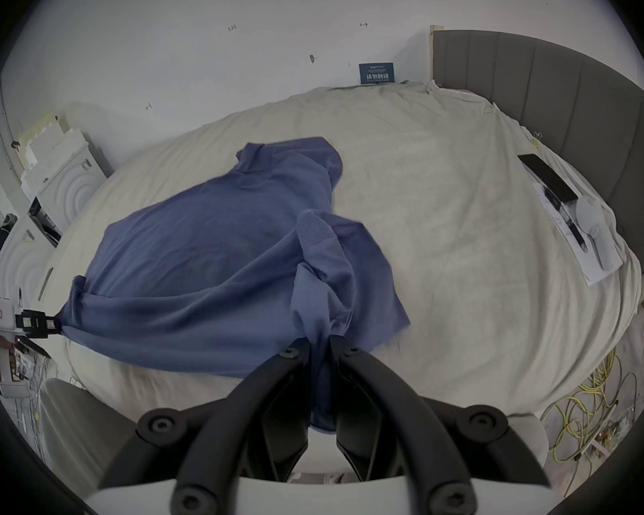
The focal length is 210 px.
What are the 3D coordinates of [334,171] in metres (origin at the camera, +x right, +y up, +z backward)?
(0.021, 0.137, -0.322)

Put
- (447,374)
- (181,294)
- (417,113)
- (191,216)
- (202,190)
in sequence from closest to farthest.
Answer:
(447,374)
(181,294)
(191,216)
(202,190)
(417,113)

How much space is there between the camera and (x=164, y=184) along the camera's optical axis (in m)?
0.453

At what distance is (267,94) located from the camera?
860mm

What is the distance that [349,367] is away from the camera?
76 millimetres

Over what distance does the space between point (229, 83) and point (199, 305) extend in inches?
45.45

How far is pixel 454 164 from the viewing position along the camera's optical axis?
29.6 centimetres

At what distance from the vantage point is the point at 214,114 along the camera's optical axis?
2.964 ft

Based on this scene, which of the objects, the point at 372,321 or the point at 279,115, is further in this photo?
the point at 279,115

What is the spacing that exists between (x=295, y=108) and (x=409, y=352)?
2.563 feet

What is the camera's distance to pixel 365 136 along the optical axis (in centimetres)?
38.9

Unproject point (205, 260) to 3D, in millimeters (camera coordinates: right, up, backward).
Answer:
(-156, -6, -260)

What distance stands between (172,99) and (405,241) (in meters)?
1.390

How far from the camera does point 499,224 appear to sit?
21.9 centimetres

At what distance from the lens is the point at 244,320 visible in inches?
7.91

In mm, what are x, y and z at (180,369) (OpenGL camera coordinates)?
(-159, -128, -185)

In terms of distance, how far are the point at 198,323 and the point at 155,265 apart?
15.6cm

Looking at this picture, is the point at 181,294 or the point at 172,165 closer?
the point at 181,294

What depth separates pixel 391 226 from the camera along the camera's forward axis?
25.1cm

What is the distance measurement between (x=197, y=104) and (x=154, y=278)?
113.0cm

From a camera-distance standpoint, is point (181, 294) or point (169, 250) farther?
point (169, 250)

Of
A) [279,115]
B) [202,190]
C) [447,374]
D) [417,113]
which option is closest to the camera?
[447,374]

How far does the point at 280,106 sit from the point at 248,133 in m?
0.290
